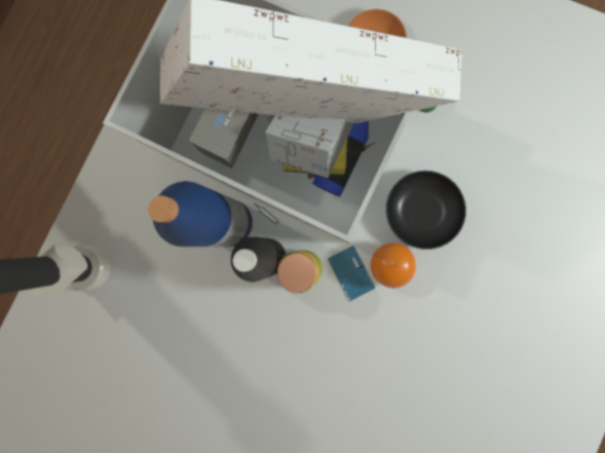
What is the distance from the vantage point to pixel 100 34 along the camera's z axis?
1.708m

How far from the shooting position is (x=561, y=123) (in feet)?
2.569

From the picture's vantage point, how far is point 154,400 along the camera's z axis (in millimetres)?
829

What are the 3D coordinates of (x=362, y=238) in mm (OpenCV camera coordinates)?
(108, 22, 807)

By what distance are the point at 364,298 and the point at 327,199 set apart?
0.616 feet

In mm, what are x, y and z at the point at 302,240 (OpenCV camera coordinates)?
(1, 26, 817)

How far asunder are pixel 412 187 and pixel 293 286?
11.23 inches

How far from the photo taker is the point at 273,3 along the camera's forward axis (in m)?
0.615

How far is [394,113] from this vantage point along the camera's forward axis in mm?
569

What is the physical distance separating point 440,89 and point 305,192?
0.393m

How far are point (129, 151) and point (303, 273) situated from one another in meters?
0.426

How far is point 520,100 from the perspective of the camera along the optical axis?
791mm

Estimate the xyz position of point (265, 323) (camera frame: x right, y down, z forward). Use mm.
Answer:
(-65, 172, 817)

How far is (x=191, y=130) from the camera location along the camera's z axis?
2.764ft

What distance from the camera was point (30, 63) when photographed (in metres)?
1.729

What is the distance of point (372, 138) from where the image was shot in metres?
0.810
